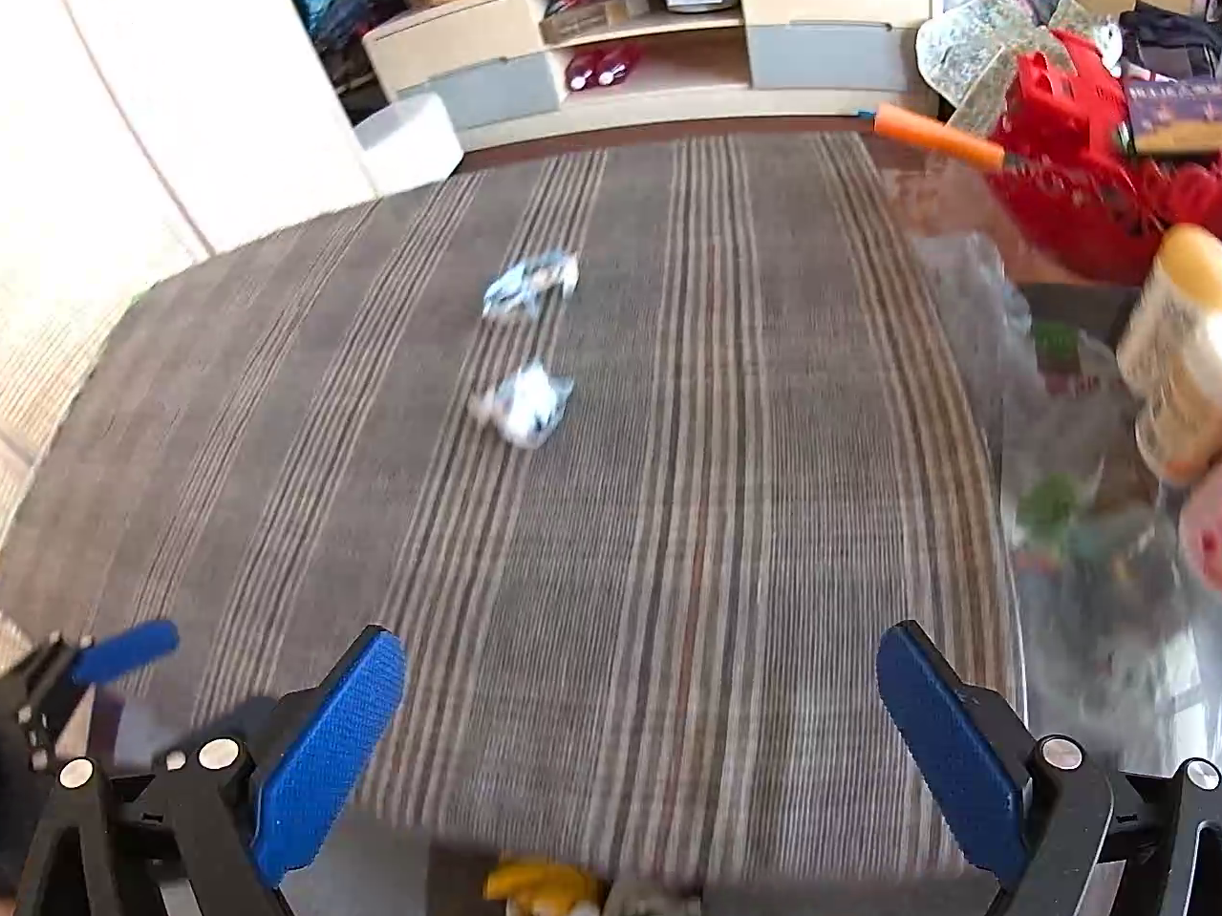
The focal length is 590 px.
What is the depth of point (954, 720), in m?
0.07
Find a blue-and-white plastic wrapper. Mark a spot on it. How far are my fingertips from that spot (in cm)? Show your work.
Where the fingertips would meet: pixel (639, 631), depth: about 12.9 cm
Blue-and-white plastic wrapper: pixel (527, 403), depth: about 29.0 cm
Forward = object depth - fingertip depth = 29.0 - 12.9 = 16.1 cm
Right of the fingertips: about -5.5 cm
Down from the fingertips: about -6.9 cm
Distance = sqrt(forward^2 + right^2 + down^2) = sqrt(16.1^2 + (-5.5)^2 + (-6.9)^2) = 18.4 cm
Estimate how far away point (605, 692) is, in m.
0.23
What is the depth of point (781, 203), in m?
0.39
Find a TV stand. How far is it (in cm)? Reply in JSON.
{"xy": [819, 36], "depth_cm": 108.2}
